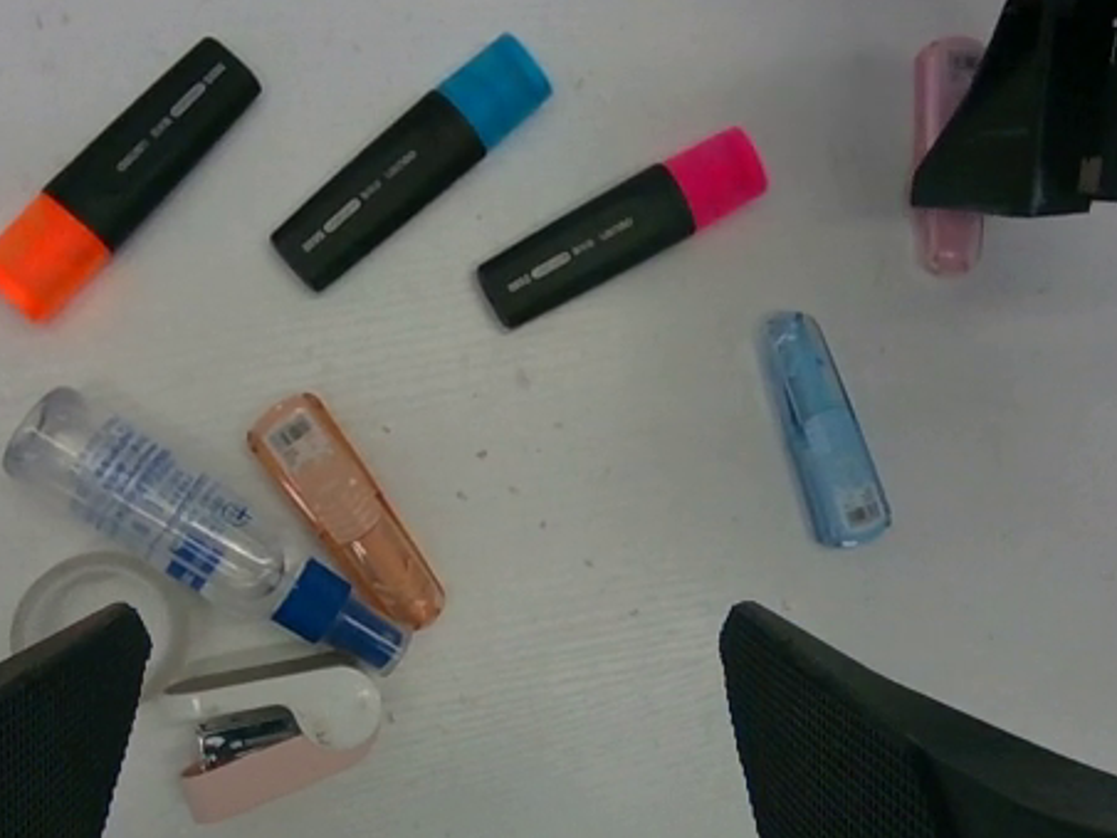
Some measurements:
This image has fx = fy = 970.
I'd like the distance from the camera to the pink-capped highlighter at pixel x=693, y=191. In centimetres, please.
About 32.2 centimetres.

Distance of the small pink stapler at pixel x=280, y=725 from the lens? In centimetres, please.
About 29.1 centimetres.

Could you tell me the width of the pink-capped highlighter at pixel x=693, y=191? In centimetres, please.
About 2.5 centimetres across.

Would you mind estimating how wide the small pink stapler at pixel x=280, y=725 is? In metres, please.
I'd estimate 0.039 metres.

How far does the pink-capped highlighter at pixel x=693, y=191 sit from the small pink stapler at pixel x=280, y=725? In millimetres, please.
Roughly 219 millimetres.

